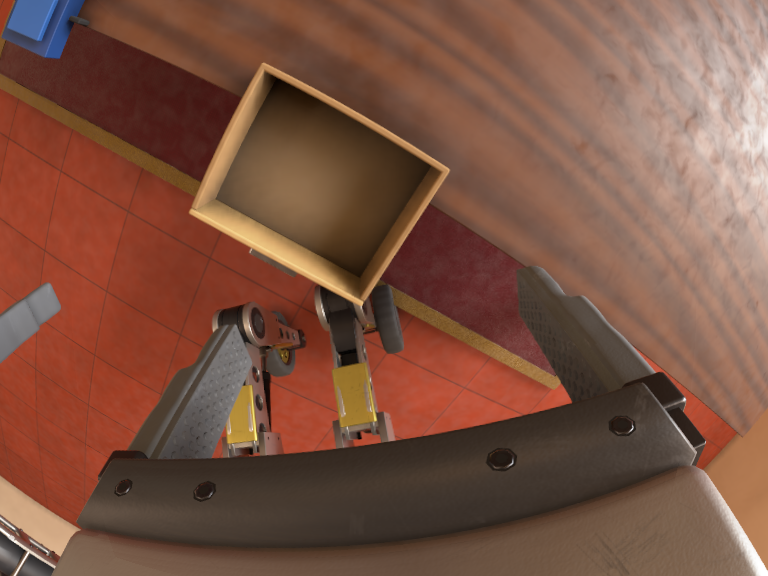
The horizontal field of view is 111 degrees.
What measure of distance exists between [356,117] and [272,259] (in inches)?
5.59

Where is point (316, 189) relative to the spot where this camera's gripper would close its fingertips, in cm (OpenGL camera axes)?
(-6.1, 10.6, -21.5)

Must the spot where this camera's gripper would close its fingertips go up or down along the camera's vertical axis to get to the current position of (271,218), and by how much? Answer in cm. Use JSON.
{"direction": "up", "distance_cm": 8.0}

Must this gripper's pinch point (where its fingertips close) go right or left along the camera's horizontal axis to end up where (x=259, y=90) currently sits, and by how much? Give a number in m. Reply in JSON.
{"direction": "left", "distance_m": 0.102}

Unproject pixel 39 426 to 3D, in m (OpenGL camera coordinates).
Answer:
(-1.909, -0.768, -1.526)

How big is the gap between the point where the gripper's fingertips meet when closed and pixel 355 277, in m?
0.25

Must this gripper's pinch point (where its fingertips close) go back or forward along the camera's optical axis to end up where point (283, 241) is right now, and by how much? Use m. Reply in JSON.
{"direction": "forward", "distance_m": 0.222}

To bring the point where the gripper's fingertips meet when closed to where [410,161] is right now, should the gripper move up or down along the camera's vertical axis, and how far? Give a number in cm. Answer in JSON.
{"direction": "up", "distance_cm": 13.1}

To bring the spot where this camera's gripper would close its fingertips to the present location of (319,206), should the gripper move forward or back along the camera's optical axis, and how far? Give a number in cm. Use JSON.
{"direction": "forward", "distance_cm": 22.2}

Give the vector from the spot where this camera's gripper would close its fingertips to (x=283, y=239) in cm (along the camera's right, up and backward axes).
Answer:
(-9.5, 6.0, -22.7)

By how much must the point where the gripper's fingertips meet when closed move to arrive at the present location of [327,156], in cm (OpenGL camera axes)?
(-5.0, 13.5, -20.3)

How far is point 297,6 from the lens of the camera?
0.30 m

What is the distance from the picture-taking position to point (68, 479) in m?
1.71

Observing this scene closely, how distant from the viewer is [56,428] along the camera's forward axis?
152.5 cm

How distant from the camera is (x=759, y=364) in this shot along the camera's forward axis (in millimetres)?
517

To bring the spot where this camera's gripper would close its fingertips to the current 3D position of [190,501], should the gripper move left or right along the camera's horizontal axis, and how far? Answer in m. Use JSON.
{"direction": "left", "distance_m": 0.031}

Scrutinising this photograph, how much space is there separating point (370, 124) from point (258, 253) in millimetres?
153

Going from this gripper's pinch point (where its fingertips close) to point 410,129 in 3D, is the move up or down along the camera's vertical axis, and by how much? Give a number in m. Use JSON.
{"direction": "up", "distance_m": 0.162}

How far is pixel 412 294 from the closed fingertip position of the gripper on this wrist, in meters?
1.11

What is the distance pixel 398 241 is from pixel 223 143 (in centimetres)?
17.2
